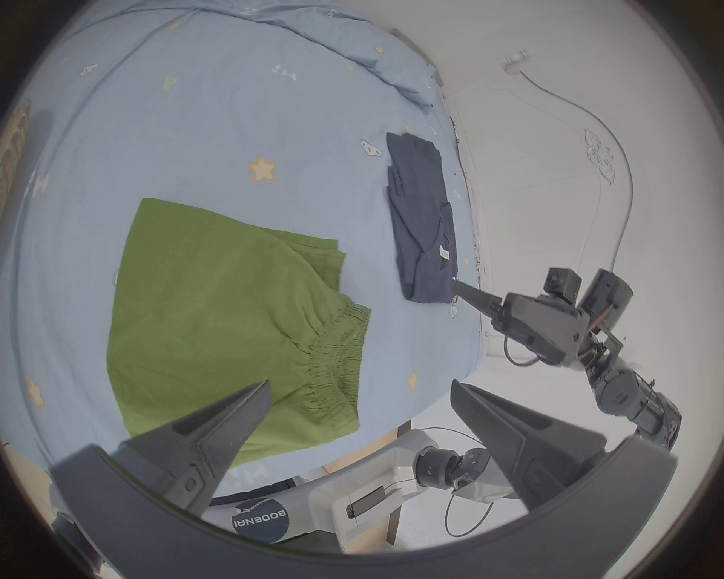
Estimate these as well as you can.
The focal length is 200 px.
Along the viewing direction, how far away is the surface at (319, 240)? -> About 25.6 cm from the camera.
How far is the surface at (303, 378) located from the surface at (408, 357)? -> ~23.0 cm
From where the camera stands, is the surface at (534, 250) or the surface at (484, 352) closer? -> I'd say the surface at (534, 250).
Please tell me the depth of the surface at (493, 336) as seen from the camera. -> Approximately 63.2 cm.
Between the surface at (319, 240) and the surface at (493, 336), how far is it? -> Roughly 70.5 cm.
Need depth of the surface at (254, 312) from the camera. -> Somewhere near 18.9 cm.
